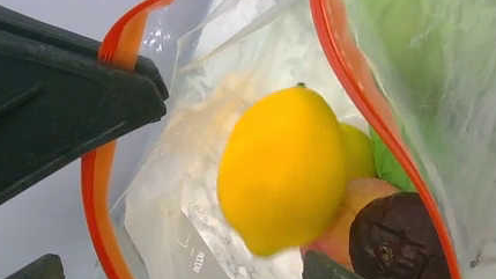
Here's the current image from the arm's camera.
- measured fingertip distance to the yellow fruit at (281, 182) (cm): 8.8
